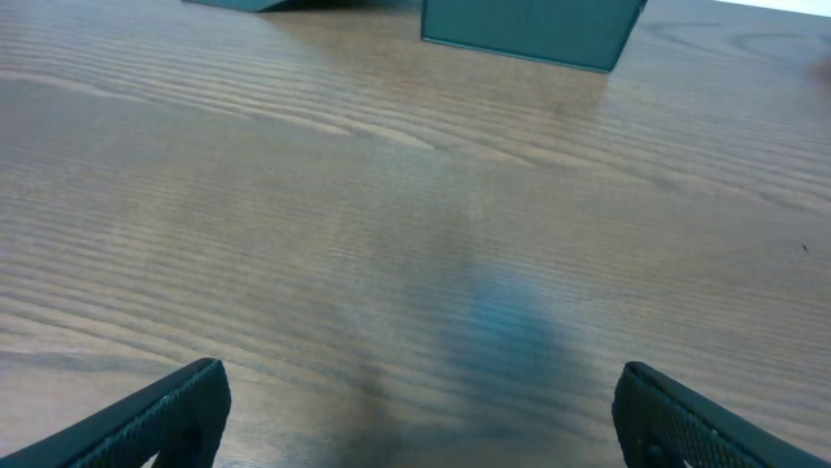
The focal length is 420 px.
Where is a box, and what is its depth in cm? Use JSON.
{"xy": [569, 33], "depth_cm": 37.1}
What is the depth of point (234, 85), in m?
0.334
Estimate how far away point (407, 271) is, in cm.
24.3
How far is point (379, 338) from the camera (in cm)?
21.8
